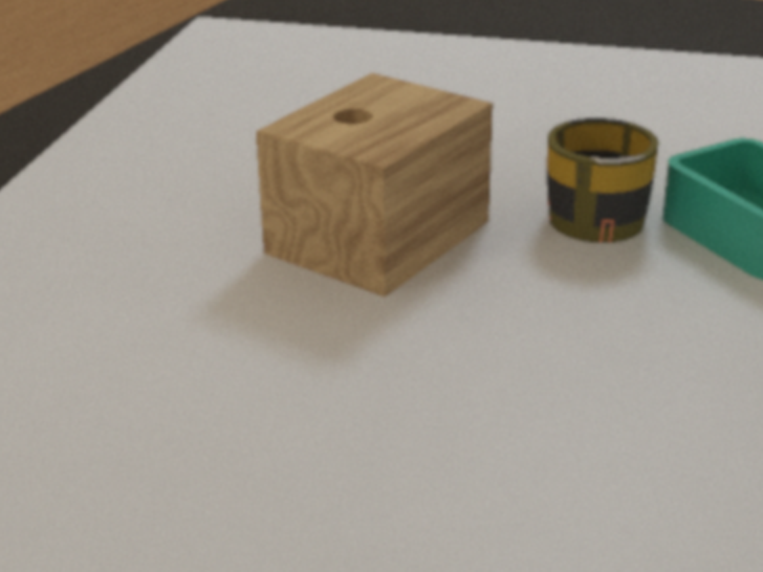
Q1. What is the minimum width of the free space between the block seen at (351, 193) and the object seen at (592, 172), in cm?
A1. approx. 2.5 cm

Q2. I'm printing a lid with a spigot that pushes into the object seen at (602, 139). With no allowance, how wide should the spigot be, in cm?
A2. approx. 4.3 cm

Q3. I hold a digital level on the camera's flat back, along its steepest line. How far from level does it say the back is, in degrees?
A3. approx. 60°

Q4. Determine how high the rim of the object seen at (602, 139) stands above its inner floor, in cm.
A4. approx. 3.7 cm

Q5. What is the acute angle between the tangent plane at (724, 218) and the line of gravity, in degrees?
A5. approx. 0°

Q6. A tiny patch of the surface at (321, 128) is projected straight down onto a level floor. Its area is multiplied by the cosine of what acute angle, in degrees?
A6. approx. 1°

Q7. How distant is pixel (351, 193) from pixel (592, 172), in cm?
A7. approx. 10.8 cm

